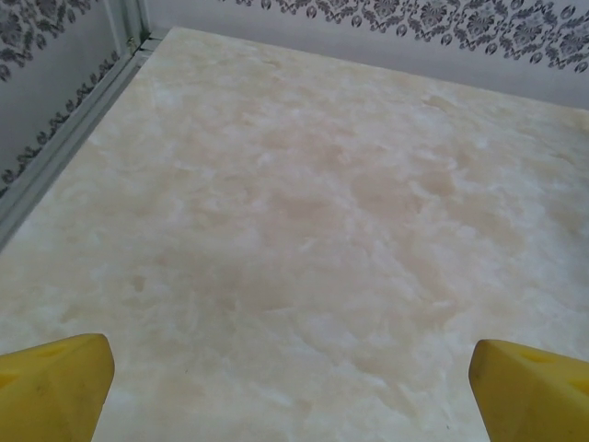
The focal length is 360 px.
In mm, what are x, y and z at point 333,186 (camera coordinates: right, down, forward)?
(44, -36, 351)

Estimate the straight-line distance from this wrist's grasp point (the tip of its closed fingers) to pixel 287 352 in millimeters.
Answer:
169

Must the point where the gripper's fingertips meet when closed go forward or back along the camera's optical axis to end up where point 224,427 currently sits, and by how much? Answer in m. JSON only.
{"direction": "forward", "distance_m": 0.128}

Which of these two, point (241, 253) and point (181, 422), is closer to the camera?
point (181, 422)

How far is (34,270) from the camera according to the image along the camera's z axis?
10.52 inches

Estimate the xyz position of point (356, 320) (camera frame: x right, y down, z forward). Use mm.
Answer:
(51, 73, 273)

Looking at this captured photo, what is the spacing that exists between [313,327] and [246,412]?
0.07m

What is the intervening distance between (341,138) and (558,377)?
0.34m

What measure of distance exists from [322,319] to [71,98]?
39.7cm

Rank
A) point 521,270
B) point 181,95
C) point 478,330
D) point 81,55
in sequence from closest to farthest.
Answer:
1. point 478,330
2. point 521,270
3. point 181,95
4. point 81,55

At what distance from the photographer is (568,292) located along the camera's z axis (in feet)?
1.02

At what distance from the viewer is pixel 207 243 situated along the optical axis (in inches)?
11.74

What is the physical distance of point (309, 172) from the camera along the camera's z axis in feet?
1.18

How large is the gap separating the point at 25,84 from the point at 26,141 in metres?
0.06

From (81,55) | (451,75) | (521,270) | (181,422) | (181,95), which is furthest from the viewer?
(451,75)

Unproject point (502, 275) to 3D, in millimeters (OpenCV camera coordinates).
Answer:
(186, 45, 312)

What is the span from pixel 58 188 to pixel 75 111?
6.83 inches

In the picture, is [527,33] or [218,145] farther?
[527,33]

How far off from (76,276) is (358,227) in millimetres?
231

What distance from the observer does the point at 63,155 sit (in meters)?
0.37

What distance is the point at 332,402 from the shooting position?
238 mm

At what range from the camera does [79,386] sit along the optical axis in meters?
0.08

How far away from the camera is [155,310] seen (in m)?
0.26

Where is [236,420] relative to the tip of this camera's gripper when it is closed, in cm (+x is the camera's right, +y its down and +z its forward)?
(-3.3, 8.9, 13.1)

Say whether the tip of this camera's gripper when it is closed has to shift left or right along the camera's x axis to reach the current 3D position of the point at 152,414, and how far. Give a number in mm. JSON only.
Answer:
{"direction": "left", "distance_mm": 85}

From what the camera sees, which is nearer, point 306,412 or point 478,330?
point 306,412

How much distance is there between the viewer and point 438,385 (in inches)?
9.92
